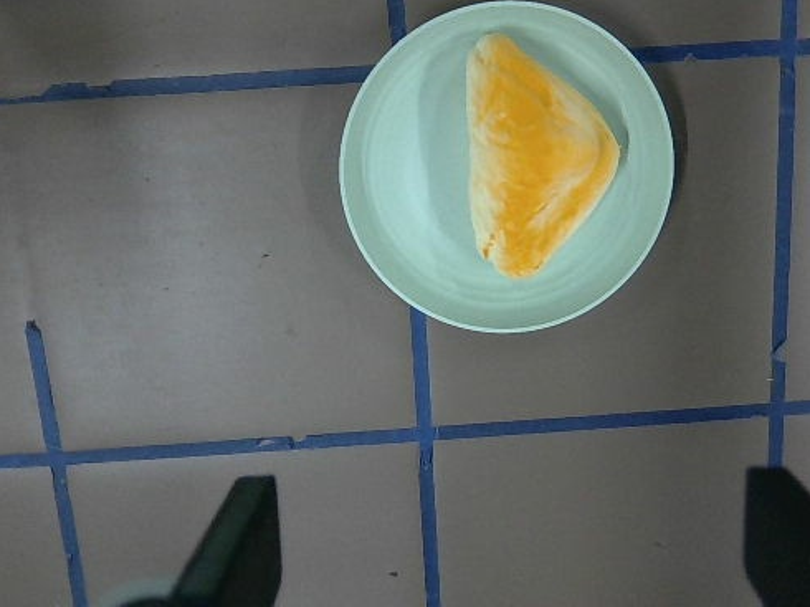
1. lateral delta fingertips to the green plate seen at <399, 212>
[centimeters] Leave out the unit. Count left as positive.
4.6
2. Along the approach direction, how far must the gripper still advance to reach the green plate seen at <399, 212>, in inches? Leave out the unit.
12.3
